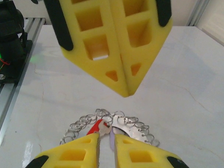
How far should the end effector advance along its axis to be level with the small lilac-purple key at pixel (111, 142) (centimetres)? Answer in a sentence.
Looking down the gripper's axis, the fingertips are behind the small lilac-purple key at pixel (111, 142) by 11.9 centimetres.
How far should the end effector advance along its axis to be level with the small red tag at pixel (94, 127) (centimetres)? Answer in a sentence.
Looking down the gripper's axis, the fingertips are behind the small red tag at pixel (94, 127) by 14.1 centimetres.
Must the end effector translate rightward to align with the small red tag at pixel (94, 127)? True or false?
false
